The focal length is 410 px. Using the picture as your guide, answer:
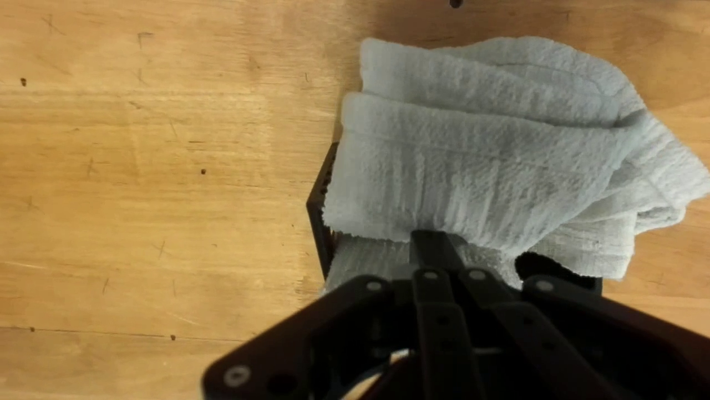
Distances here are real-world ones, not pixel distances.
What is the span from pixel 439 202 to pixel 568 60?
77 millimetres

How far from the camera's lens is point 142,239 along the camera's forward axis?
35.2 centimetres

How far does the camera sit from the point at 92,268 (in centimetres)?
36.4

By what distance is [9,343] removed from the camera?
39.8 cm

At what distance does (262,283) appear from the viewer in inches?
14.30

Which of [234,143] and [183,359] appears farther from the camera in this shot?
[183,359]

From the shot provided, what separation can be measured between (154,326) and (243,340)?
84 millimetres

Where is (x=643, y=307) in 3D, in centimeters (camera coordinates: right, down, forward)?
(25.2, 9.2, 35.8)

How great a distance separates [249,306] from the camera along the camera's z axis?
1.222 ft

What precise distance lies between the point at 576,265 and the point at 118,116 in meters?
0.325

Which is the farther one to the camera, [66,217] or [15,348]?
[15,348]

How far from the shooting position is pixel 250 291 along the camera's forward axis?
0.367 meters

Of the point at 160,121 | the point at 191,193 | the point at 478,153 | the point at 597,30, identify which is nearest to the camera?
the point at 478,153

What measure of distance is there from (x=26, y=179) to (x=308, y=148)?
237mm

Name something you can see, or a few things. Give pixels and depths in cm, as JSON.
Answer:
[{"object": "towel", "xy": [472, 166], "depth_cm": 15.7}]

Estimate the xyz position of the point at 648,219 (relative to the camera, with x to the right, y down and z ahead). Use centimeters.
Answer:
(12.4, 0.7, 17.3)

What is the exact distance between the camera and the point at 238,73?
0.299 meters

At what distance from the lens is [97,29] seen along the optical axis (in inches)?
11.50
